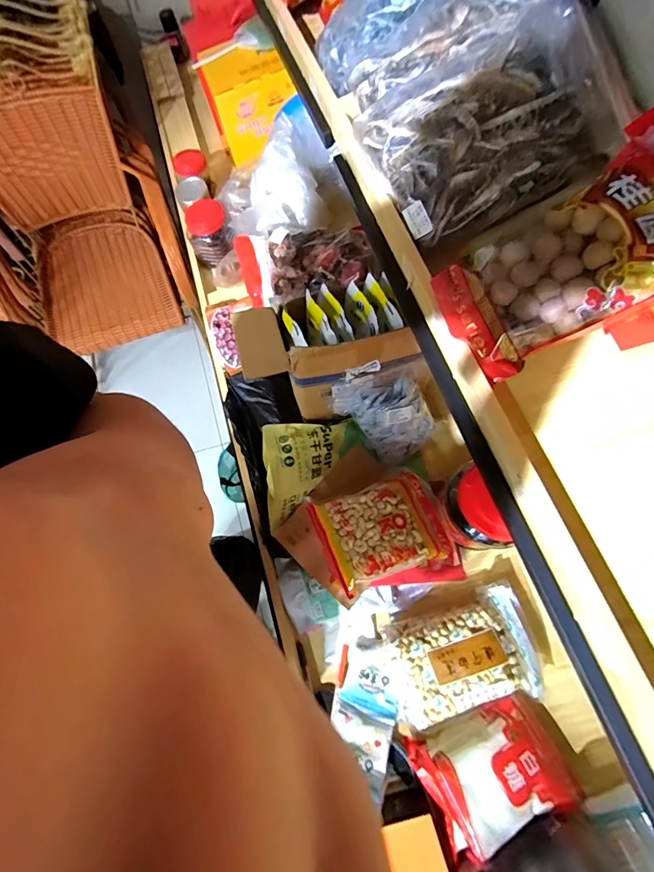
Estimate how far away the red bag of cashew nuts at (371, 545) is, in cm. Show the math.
Edge pixels: (323, 554), (438, 510)
Real size ≈ 19.7 cm
Apparent size = √((438 - 323)² + (554 - 510)²) = 123 px
Focal length ≈ 410 px
Depth = focal length × real size / apparent size = 410 × 19.7 / 123 = 65.7 cm
